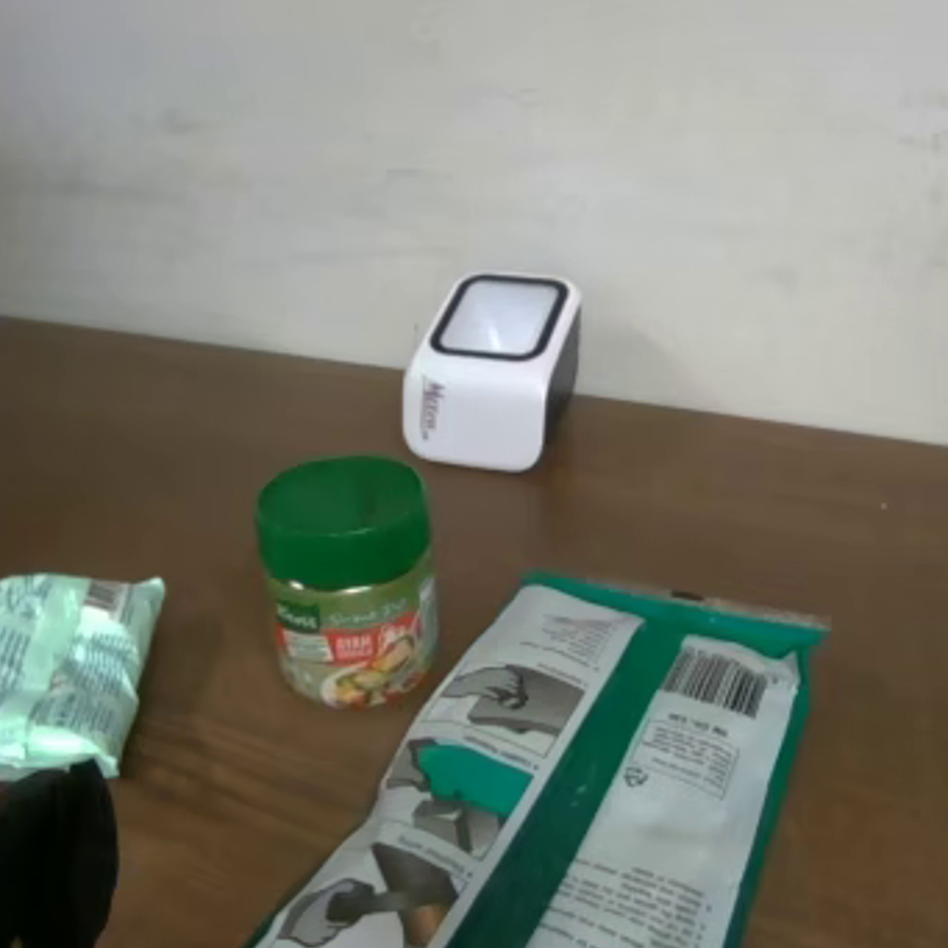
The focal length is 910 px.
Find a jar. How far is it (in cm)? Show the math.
Location: (340, 510)
Opposite edges: (336, 461), (363, 704)
Apparent span = sqrt((363 - 336)**2 + (704 - 461)**2) = 244 px
Physical span ~ 9.7 cm
Depth = focal length * physical span / apparent span = 910 * 9.7 / 244 = 36.2 cm
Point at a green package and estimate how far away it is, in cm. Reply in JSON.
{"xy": [537, 877], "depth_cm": 27.6}
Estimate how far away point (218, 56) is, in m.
0.645
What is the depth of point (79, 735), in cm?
30.1
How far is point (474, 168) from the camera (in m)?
0.615
